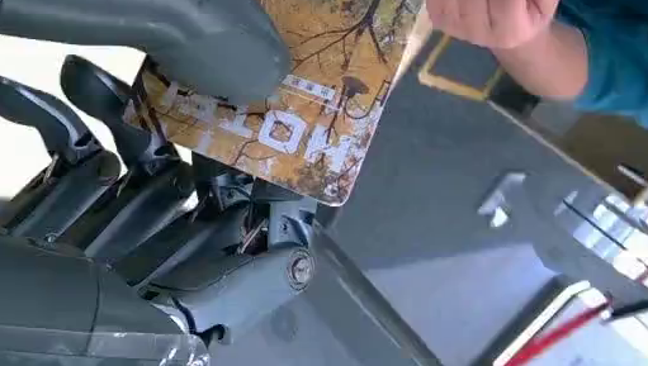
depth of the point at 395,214 2.80 m
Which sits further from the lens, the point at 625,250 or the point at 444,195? the point at 625,250
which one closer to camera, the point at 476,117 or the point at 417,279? the point at 476,117
